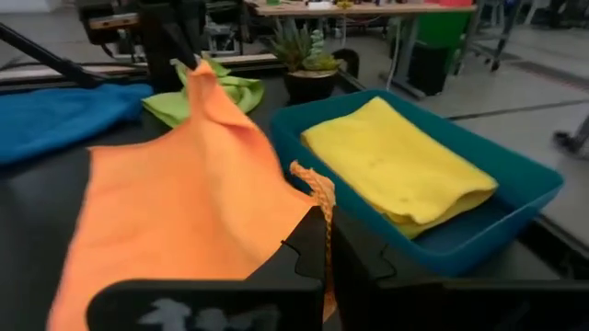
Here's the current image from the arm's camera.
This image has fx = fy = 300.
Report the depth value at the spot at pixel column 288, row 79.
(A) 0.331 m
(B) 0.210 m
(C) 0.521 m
(C) 0.521 m

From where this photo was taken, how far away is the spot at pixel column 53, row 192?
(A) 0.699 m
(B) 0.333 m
(B) 0.333 m

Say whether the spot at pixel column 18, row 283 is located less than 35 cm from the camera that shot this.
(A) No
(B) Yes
(B) Yes

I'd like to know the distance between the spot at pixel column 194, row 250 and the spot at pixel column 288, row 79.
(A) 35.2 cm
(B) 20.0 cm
(A) 35.2 cm

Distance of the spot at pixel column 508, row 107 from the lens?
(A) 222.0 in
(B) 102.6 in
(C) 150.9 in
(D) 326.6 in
(B) 102.6 in

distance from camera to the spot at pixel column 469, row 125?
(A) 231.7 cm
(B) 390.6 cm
(A) 231.7 cm

